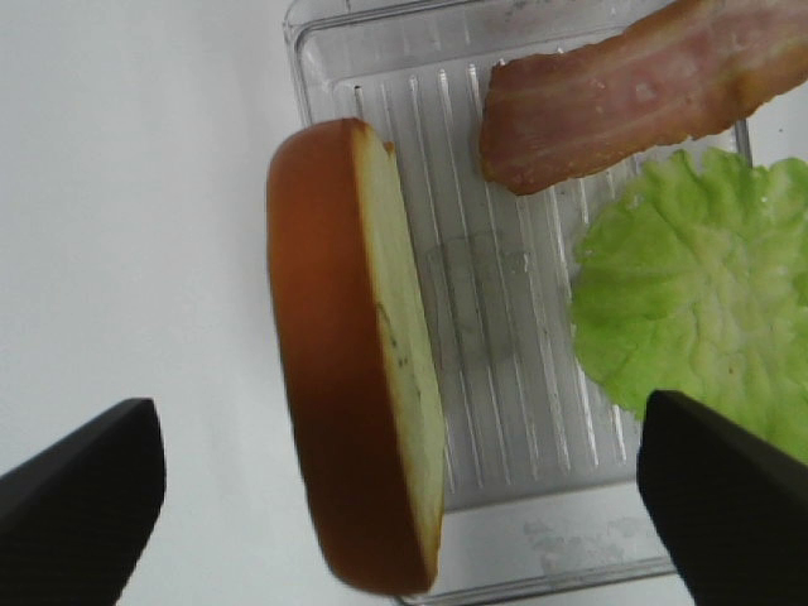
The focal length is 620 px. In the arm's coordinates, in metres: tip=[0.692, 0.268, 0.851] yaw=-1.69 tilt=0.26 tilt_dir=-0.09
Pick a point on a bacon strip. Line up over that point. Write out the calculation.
Bacon strip: pixel (697, 63)
Spot straight below the gripper: (401, 439)
Error right in the image ≈ 0.094 m
Error up in the image ≈ 0.092 m
Image right, in the arm's axes = (cos(yaw), sin(yaw)) = (cos(-1.69), sin(-1.69)) = (-0.119, -0.993)
Image up, in the arm's axes = (-sin(yaw), cos(yaw)) = (0.993, -0.119)
Move = error right × image right + error up × image up = 0.094 × (-0.119, -0.993) + 0.092 × (0.993, -0.119) = (0.080, -0.104) m
New position = tip + move = (0.692, 0.268) + (0.080, -0.104) = (0.772, 0.164) m
Length of the move = √(0.080² + (-0.104)²) = 0.131 m
Lined up already (within 0.02 m)? 0.131 ≥ 0.02, so no
